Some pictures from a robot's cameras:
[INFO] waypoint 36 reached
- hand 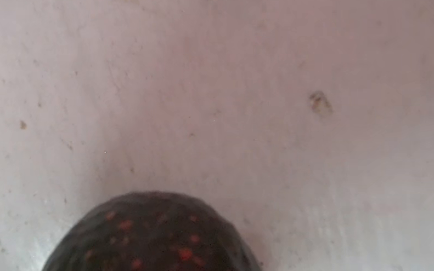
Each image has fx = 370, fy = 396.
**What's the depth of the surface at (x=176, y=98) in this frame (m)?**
Roughly 0.110 m.

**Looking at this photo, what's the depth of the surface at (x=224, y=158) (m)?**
Approximately 0.116 m.

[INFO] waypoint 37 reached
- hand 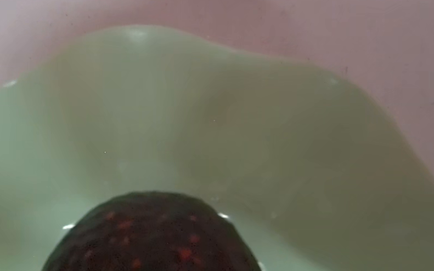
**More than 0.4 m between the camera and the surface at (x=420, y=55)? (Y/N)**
N

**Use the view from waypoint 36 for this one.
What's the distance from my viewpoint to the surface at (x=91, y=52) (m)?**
Estimated at 0.104 m.

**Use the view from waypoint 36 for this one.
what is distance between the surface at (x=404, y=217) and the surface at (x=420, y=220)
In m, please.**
Roughly 0.004 m in a straight line.

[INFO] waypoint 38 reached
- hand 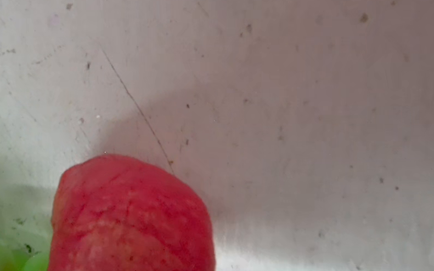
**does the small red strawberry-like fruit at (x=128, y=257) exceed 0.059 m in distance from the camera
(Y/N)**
Y

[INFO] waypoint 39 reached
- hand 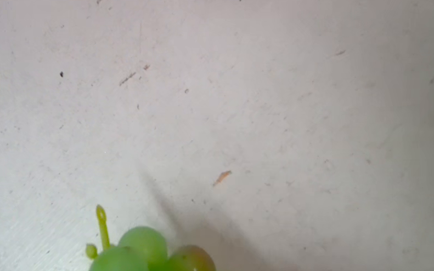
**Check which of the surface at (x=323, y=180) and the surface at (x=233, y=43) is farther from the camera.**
The surface at (x=233, y=43) is more distant.

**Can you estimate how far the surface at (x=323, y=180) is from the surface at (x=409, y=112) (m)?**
It comes to 0.041 m.

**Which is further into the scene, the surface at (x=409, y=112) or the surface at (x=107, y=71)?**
Looks like the surface at (x=107, y=71).

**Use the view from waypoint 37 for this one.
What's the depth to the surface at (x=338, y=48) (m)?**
Close to 0.193 m.

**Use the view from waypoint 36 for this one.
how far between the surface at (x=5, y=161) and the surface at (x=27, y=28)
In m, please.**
The distance is about 0.040 m.

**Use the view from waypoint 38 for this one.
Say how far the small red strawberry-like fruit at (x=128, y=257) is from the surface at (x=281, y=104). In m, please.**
About 0.070 m apart.

